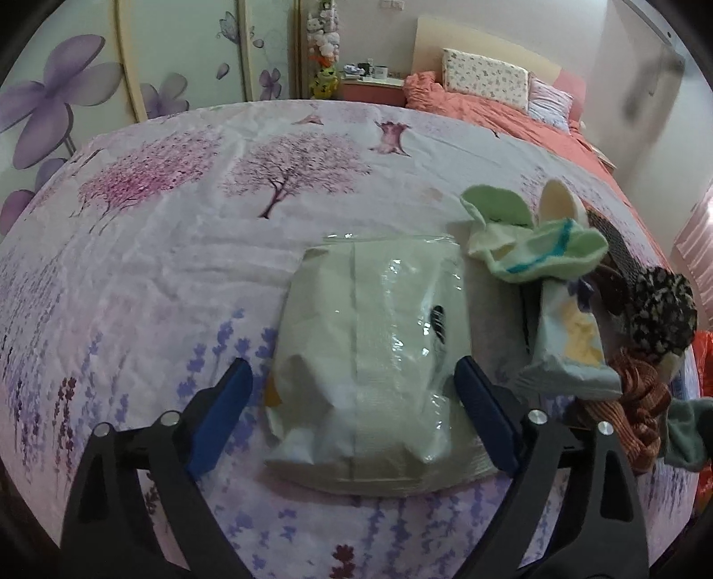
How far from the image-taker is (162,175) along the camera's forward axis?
0.708ft

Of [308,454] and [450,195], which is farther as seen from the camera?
[450,195]

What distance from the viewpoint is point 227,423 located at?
0.278 feet

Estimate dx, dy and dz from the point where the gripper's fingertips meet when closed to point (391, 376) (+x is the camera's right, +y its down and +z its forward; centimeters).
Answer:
(1.3, -0.6, -4.0)

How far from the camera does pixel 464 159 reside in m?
0.253

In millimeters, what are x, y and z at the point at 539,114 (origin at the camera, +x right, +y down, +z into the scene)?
(1349, -1299, 1355)

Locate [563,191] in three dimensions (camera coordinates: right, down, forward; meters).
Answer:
(0.168, -0.080, 0.163)

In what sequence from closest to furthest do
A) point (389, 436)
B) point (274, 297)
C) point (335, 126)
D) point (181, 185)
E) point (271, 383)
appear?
point (389, 436), point (271, 383), point (274, 297), point (181, 185), point (335, 126)

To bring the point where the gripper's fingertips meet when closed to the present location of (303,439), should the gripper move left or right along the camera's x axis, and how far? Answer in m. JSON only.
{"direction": "left", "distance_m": 0.018}

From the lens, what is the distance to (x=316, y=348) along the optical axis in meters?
0.096

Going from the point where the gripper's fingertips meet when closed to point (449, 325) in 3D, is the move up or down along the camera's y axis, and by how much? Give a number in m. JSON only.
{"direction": "up", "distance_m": 0.020}

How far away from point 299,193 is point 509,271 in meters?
0.154

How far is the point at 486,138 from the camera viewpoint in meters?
0.306

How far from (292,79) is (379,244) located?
2.265m

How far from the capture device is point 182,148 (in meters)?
0.252

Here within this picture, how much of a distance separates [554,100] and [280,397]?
2.482 metres

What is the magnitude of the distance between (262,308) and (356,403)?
0.078 meters

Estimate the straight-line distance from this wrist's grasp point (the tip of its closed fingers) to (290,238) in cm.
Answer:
8.8

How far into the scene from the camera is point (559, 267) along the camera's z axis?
0.328 ft

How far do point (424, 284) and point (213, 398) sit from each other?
94mm

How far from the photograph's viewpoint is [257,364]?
0.121 metres

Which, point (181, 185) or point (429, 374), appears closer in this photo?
point (429, 374)

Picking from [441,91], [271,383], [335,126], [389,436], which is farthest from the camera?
[441,91]

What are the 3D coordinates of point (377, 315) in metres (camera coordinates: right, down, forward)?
(0.008, 0.009, 0.104)

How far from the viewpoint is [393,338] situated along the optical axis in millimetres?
99

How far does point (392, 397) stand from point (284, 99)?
2.169 meters

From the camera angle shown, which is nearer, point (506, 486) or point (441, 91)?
point (506, 486)
